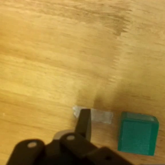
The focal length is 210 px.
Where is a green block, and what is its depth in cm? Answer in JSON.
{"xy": [138, 135], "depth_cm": 18.6}
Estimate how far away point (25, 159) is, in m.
0.095
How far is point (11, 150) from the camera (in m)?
0.222
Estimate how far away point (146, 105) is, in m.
0.204
